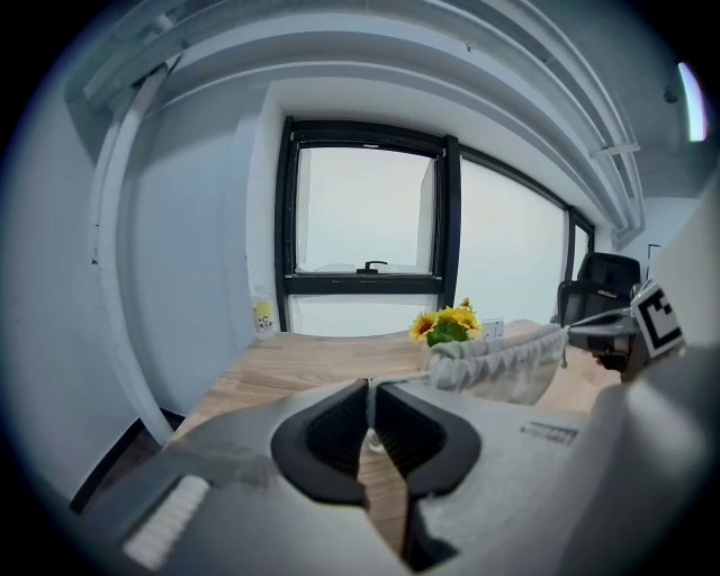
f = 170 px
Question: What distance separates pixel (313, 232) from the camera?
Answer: about 850 mm

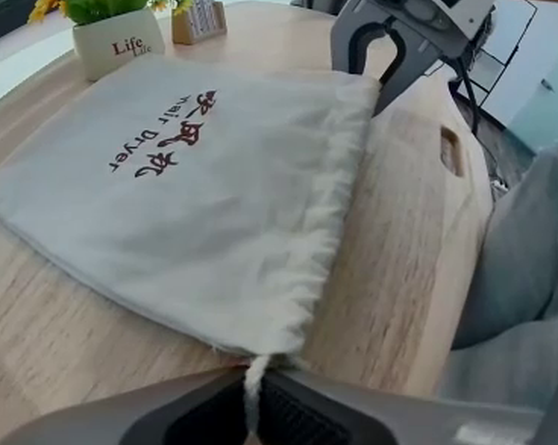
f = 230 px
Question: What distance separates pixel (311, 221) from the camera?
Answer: about 133 mm

